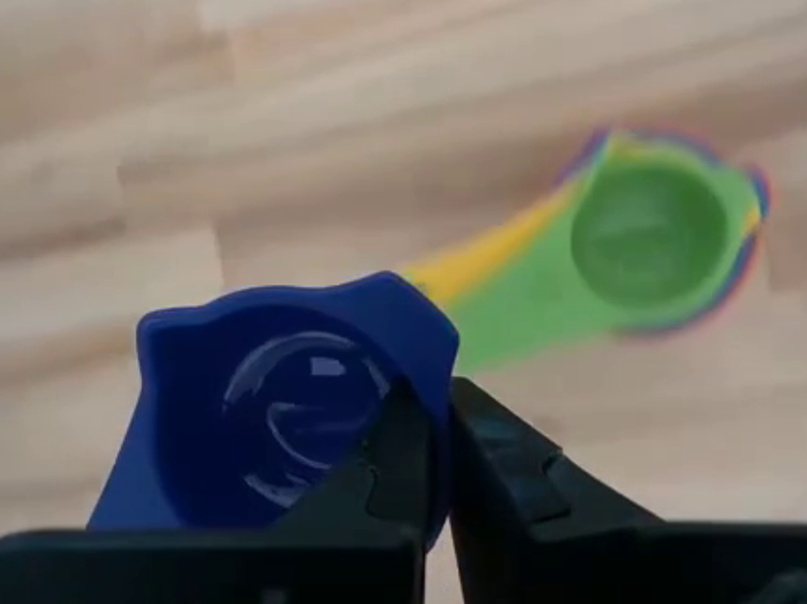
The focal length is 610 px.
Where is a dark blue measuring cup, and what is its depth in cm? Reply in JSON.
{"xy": [274, 364], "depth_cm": 11.6}
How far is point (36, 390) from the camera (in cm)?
37.4
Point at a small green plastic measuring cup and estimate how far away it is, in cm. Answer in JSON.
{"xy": [627, 263], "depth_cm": 23.3}
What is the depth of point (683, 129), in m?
0.28
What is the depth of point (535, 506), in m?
0.06
